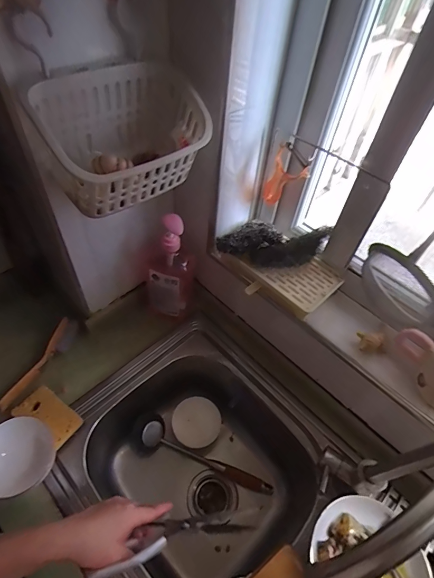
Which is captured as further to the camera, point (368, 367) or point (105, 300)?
point (105, 300)

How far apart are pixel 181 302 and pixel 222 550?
521 millimetres

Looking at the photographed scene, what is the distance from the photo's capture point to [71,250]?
0.582 m

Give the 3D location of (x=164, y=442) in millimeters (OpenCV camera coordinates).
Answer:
(-123, 365, 803)

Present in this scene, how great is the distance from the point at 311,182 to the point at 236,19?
279 millimetres

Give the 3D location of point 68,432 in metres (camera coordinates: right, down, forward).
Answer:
(-0.267, 0.259, 0.610)

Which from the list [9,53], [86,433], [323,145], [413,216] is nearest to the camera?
[9,53]

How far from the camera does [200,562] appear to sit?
0.692m

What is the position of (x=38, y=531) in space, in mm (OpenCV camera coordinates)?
(-192, 260, 363)

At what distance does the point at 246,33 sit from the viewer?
42.1 cm

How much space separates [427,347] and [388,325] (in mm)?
87

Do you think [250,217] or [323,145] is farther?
[250,217]

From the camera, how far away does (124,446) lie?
30.32 inches

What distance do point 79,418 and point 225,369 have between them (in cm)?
34.1

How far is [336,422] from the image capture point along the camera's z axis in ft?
2.167

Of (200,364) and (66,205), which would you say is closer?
(66,205)

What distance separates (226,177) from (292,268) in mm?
205

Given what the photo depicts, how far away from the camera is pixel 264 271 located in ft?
2.038

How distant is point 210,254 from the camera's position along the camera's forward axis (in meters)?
0.695

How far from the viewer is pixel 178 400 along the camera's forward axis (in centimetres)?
81.6

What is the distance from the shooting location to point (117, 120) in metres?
0.495

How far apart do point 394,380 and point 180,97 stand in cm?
54.5

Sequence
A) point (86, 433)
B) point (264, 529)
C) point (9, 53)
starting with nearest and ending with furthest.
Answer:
point (9, 53) < point (86, 433) < point (264, 529)
